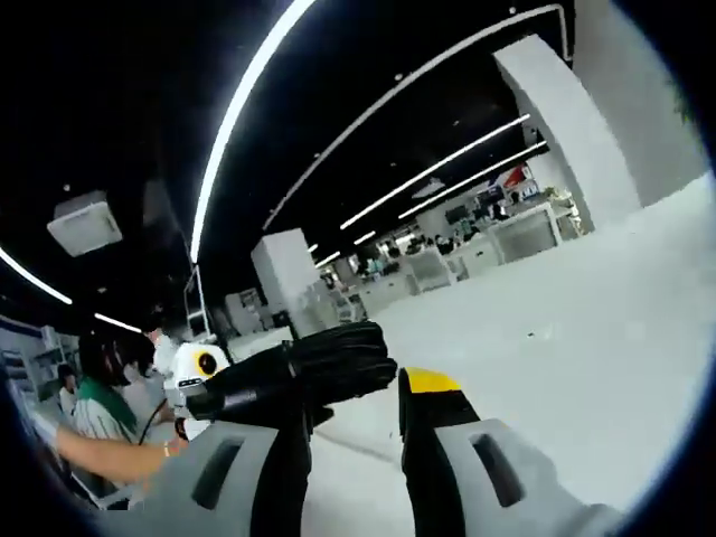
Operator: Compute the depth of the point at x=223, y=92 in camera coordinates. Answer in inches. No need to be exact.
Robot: Approximately 56 in
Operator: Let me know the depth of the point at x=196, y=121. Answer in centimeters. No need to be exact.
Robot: Approximately 157 cm
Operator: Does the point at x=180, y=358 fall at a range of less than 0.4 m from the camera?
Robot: Yes
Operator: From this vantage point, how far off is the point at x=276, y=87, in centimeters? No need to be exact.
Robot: Approximately 169 cm
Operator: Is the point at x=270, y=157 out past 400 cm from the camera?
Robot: No
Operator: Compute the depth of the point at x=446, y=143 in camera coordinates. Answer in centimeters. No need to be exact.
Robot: Approximately 363 cm
